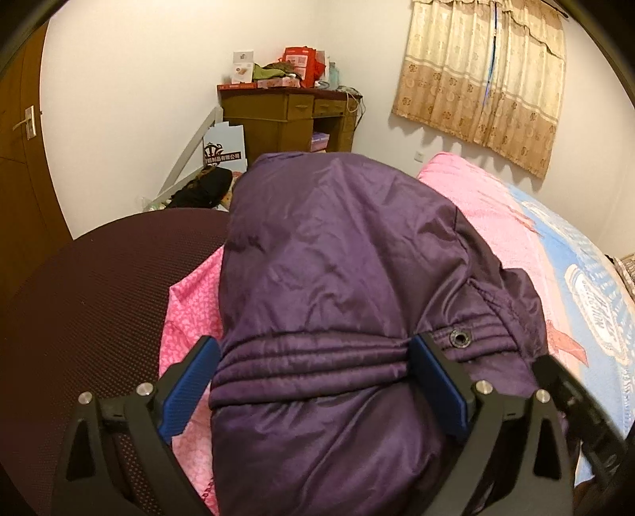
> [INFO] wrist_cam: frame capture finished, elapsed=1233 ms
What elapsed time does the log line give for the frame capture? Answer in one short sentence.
The log gives an elapsed time of 1233 ms.
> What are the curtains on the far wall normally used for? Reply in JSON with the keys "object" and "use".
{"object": "curtains", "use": "covering a window to block light and give privacy"}
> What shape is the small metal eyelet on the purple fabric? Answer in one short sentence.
The metal eyelet is round, like a ring.
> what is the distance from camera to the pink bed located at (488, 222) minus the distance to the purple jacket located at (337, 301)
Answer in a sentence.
From the viewpoint, the pink bed located at (488, 222) is farther than the purple jacket located at (337, 301) by approximately 335 mm.
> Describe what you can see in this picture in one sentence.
Black gripper jaws with blue pads are in front of a purple jacket in a bedroom with a brown mesh surface on the left, a bed with pink and blue bedding, a wooden desk and patterned curtains.
